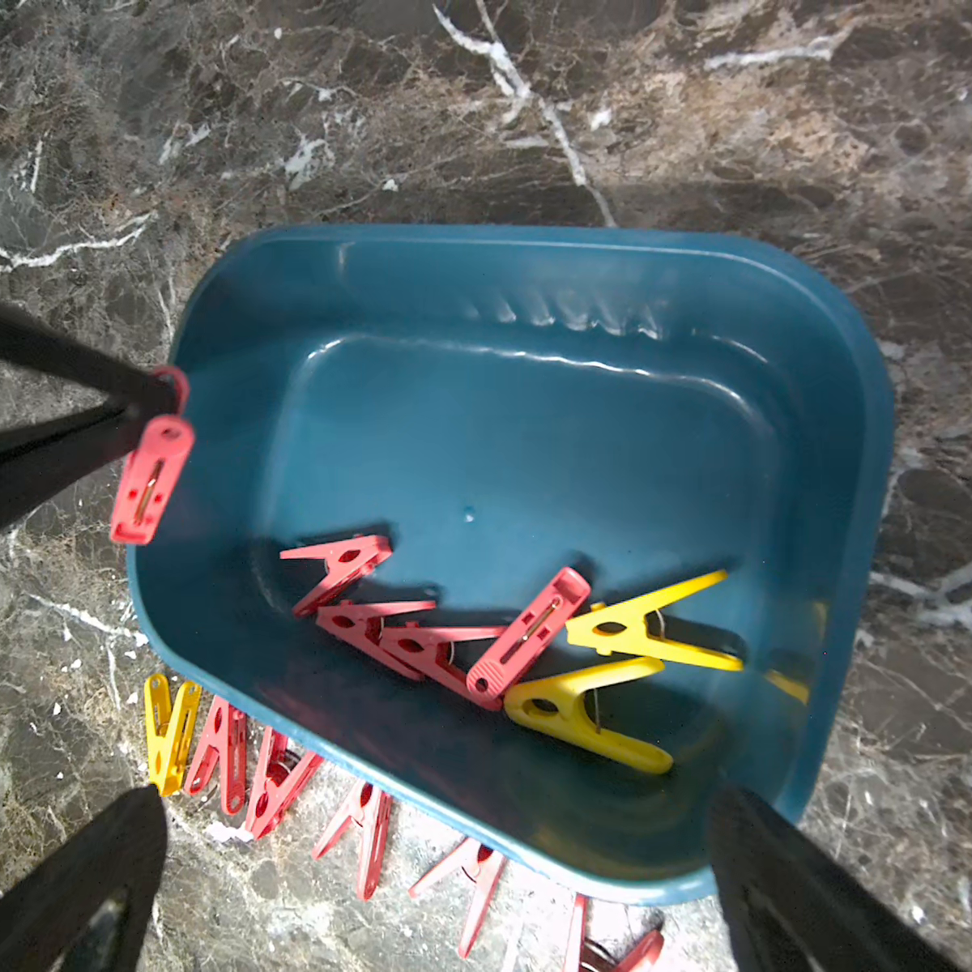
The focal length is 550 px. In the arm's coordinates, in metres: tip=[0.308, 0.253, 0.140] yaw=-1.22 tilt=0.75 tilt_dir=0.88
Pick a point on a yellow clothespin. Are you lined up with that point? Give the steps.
Yellow clothespin: at (545, 703)
Going straight down, the gripper lands at: (568, 704)
Gap right in the picture ≈ -0.010 m
Gap up in the picture ≈ -0.002 m
Picture right, in the arm's axes = (cos(yaw), sin(yaw)) = (cos(-1.22), sin(-1.22)) = (0.344, -0.939)
Picture up, in the arm's axes = (-sin(yaw), cos(yaw)) = (0.939, 0.344)
Move = gap right × picture right + gap up × picture up = -0.010 × (0.344, -0.939) + (-0.002) × (0.939, 0.344) = (-0.005, 0.009) m
Target = tip + move = (0.308, 0.253) + (-0.005, 0.009) = (0.303, 0.262) m
Distance to move = √((-0.005)² + 0.009²) = 0.010 m
Lined up (within 0.02 m)? 0.010 < 0.02, so yes
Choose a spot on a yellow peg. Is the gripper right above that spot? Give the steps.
Yellow peg: at (167, 720)
Going straight down, the gripper lands at: (568, 704)
Gap right in the picture ≈ -0.217 m
Gap up in the picture ≈ -0.027 m
Picture right, in the arm's axes = (cos(yaw), sin(yaw)) = (cos(-1.22), sin(-1.22)) = (0.344, -0.939)
Picture up, in the arm's axes = (-sin(yaw), cos(yaw)) = (0.939, 0.344)
Move = gap right × picture right + gap up × picture up = -0.217 × (0.344, -0.939) + (-0.027) × (0.939, 0.344) = (-0.100, 0.194) m
Target = tip + move = (0.308, 0.253) + (-0.100, 0.194) = (0.208, 0.447) m
Distance to move = √((-0.100)² + 0.194²) = 0.218 m
Lined up (within 0.02 m)? 0.218 ≥ 0.02, so no
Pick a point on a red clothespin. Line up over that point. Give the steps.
Red clothespin: at (464, 859)
Going straight down, the gripper lands at: (568, 704)
Gap right in the picture ≈ -0.043 m
Gap up in the picture ≈ -0.057 m
Picture right, in the arm's axes = (cos(yaw), sin(yaw)) = (cos(-1.22), sin(-1.22)) = (0.344, -0.939)
Picture up, in the arm's axes = (-sin(yaw), cos(yaw)) = (0.939, 0.344)
Move = gap right × picture right + gap up × picture up = -0.043 × (0.344, -0.939) + (-0.057) × (0.939, 0.344) = (-0.068, 0.021) m
Target = tip + move = (0.308, 0.253) + (-0.068, 0.021) = (0.240, 0.274) m
Distance to move = √((-0.068)² + 0.021²) = 0.071 m
Lined up to begin with (within 0.02 m)? 0.071 ≥ 0.02, so no
